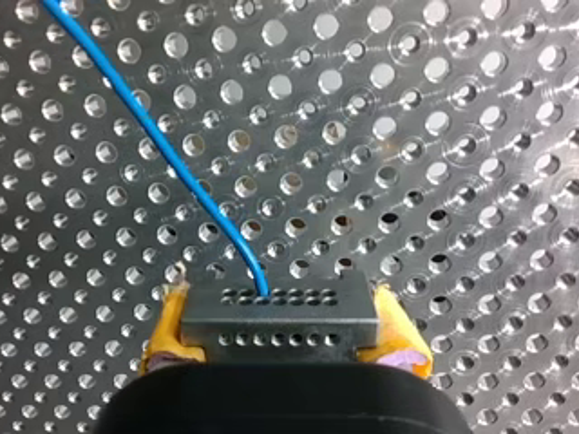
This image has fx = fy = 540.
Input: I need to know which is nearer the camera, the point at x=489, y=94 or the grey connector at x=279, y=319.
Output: the grey connector at x=279, y=319
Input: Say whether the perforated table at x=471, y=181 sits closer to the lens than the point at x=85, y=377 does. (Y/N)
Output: Y
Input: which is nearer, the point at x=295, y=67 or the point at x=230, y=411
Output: the point at x=230, y=411
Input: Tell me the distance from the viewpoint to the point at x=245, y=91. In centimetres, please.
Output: 22.2 centimetres
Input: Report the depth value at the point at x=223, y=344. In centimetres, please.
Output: 11.2 centimetres
